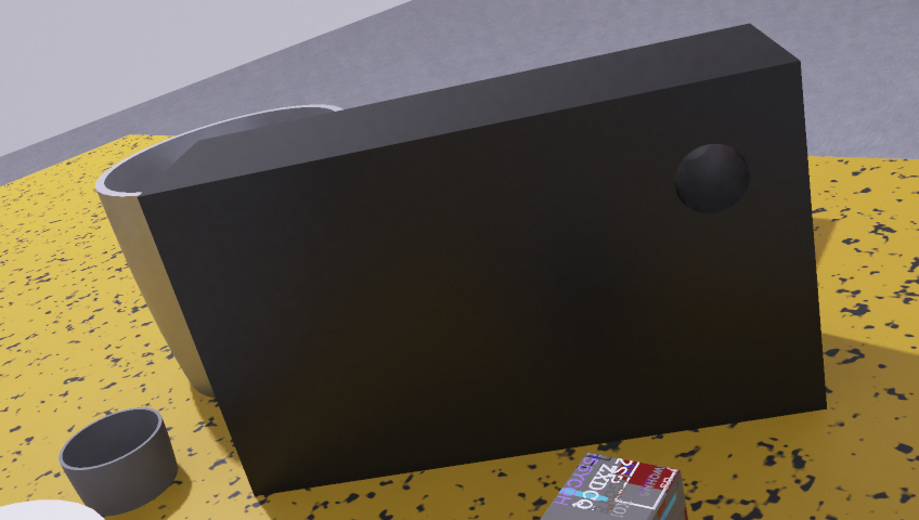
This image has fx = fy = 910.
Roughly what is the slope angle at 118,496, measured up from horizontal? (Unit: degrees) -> 85°
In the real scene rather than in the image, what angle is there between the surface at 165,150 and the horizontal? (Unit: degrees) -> 89°
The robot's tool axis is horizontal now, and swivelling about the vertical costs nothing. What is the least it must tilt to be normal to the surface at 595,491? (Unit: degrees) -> 90°
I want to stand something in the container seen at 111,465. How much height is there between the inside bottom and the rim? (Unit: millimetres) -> 18 mm
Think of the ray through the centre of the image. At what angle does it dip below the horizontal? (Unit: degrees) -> 23°
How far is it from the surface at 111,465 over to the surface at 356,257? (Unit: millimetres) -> 128 mm
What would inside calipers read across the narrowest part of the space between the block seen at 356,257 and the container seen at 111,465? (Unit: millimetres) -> 37 mm
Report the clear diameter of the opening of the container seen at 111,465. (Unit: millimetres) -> 37 mm
